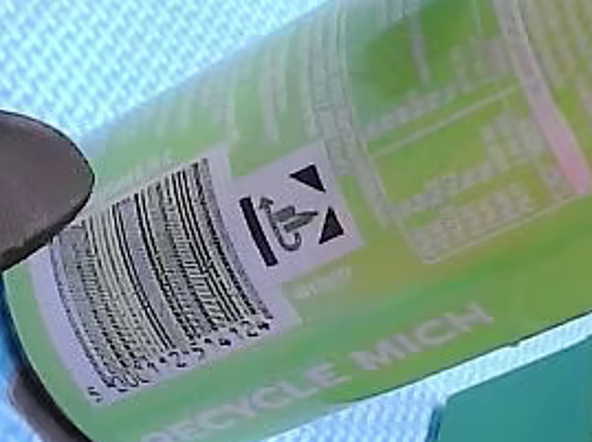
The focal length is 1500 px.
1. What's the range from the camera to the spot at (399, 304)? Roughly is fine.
About 20 cm.
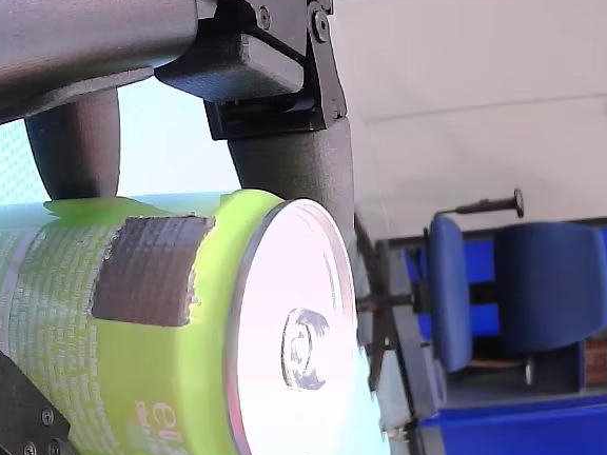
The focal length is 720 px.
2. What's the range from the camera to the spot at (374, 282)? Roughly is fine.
About 240 cm.
